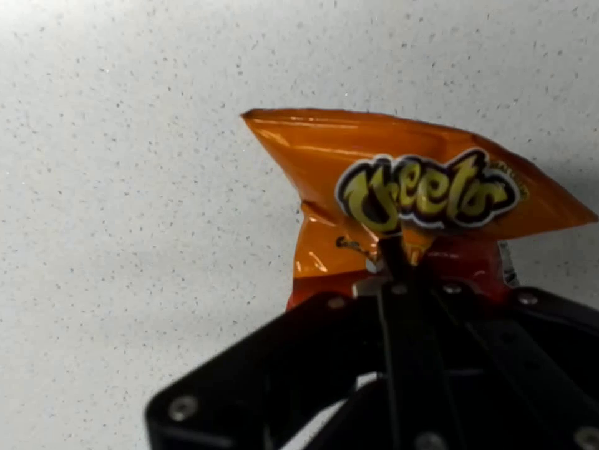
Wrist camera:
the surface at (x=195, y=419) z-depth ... 0.08 m
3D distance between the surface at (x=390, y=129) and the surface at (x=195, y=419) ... 0.10 m
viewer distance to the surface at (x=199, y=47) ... 0.29 m
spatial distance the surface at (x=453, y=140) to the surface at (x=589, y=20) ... 0.18 m
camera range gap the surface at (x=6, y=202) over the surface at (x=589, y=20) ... 0.10 m
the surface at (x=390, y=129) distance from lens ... 0.14 m
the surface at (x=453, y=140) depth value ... 0.13 m
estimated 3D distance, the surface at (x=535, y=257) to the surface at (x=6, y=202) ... 0.38 m
